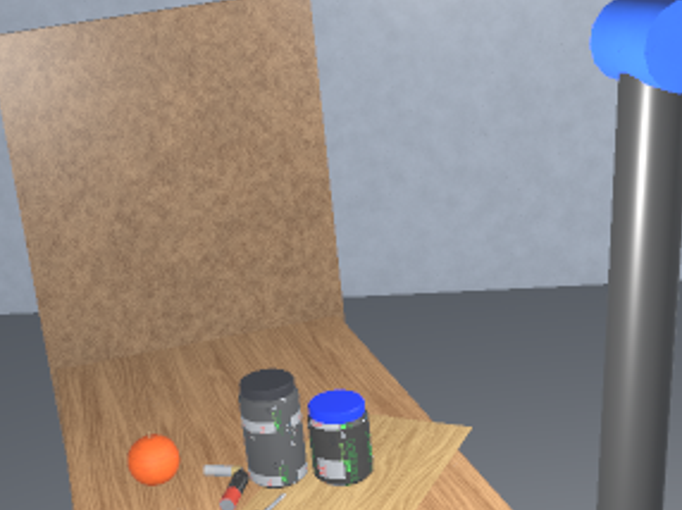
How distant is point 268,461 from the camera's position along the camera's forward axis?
1378mm

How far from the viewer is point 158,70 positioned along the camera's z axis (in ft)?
5.718

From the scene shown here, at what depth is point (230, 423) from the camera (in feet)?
5.196

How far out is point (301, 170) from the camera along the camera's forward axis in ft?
6.102

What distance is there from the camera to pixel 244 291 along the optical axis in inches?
74.39

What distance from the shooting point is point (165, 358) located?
1833 mm

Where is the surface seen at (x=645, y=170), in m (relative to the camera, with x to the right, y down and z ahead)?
(0.216, -0.061, 0.819)

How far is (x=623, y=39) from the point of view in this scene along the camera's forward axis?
0.798 meters

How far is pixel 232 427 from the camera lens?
5.147 ft

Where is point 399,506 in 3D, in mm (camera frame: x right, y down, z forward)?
(68, 300, 1335)

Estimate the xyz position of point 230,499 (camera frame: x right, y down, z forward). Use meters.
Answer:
(-0.136, 0.299, 1.342)

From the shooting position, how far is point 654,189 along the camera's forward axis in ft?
2.695
